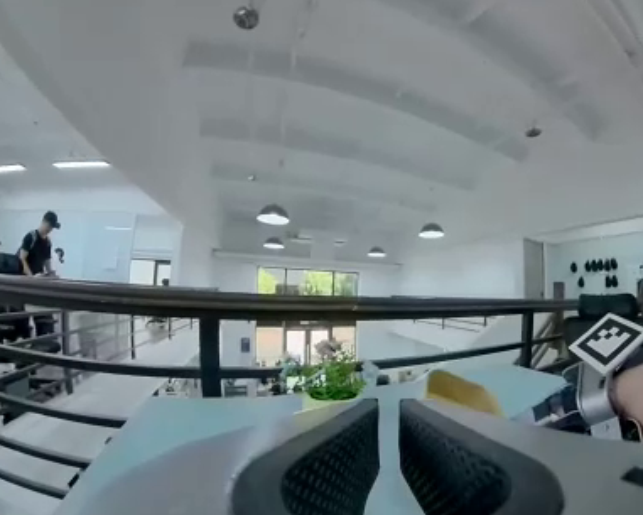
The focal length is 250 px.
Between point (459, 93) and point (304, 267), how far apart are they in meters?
5.616

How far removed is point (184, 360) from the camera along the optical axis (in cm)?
427.9

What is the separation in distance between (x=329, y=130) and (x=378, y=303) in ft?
13.277

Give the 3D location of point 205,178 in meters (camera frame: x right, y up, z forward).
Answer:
(-2.346, 1.564, 5.059)

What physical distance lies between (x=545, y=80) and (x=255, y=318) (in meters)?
3.805

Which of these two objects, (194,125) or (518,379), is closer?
(518,379)

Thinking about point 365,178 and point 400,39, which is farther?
point 365,178

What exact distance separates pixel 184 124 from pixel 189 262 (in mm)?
2775

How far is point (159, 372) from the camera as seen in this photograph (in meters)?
0.714

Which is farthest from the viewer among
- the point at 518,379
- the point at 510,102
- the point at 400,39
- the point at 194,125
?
the point at 194,125

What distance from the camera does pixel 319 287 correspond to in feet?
24.138

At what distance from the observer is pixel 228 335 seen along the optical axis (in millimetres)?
7165

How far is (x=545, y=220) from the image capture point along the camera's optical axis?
3342 millimetres

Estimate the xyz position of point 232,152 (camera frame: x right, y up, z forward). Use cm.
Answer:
(-170.6, 192.6, 471.0)

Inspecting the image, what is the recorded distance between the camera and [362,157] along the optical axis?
457.1 centimetres

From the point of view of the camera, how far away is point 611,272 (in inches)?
117.00

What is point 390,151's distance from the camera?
4.457 m

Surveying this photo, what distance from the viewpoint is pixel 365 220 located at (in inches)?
271.98

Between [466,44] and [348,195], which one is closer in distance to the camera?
[466,44]

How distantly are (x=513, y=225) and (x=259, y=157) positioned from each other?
5074 mm

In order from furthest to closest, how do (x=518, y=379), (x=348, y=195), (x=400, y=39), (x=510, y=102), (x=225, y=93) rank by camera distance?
1. (x=348, y=195)
2. (x=225, y=93)
3. (x=510, y=102)
4. (x=400, y=39)
5. (x=518, y=379)

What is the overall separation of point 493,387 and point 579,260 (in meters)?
5.707

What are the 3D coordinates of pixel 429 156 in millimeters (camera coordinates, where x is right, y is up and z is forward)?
(1930, 1945, 4335)
